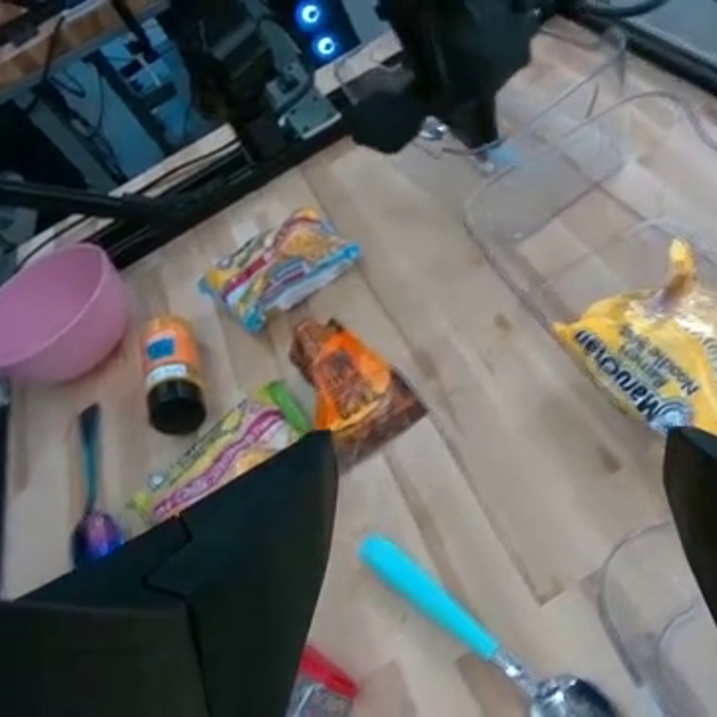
the yellow noodle packet located at (700, 361) L/R: right
distance, fingertips to the orange-brown snack packet located at (371, 407): 15.2in
fingertips to the yellow noodle packet located at (700, 361) along approach axis: 10.0in
